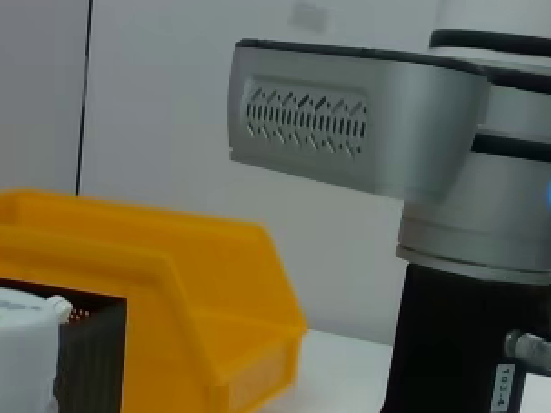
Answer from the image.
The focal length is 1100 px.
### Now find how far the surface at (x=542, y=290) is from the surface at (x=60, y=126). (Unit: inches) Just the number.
24

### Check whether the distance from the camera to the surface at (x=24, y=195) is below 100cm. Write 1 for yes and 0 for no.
1

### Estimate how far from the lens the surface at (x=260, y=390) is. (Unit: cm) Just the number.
62

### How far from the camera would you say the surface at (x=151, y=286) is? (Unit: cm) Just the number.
56

